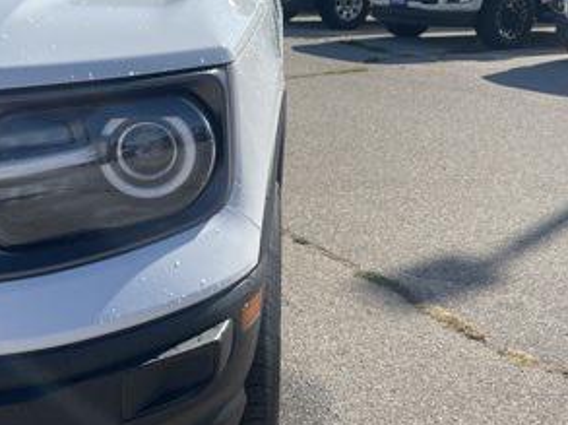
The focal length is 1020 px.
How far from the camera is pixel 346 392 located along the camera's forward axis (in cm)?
328

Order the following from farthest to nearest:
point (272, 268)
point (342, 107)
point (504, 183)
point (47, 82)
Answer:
point (342, 107)
point (504, 183)
point (272, 268)
point (47, 82)

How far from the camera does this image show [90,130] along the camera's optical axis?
5.92ft

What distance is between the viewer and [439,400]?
3.24 metres

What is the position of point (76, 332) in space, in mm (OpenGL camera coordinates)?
(-348, -201, -1723)

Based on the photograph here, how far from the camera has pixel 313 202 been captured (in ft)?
17.8

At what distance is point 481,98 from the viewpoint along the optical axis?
28.0 feet

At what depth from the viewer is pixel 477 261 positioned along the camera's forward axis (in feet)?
14.9

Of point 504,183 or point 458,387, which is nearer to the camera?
point 458,387

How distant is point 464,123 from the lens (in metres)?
7.50

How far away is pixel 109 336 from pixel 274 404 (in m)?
0.71

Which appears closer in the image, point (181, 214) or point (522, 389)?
point (181, 214)

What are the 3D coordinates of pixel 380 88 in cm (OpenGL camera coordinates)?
(86, 111, -899)

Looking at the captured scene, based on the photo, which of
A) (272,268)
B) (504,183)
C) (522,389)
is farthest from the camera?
(504,183)

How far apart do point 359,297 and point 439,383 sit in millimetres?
794

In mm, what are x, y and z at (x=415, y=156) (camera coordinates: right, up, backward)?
(841, 360, -6469)

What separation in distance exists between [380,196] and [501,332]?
6.15 ft

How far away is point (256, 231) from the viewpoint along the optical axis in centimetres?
198

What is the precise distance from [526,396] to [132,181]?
6.20ft

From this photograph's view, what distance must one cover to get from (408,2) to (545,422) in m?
9.36

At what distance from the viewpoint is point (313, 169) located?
6135 mm

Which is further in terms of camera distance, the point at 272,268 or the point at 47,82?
the point at 272,268

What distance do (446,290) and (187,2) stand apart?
7.46ft
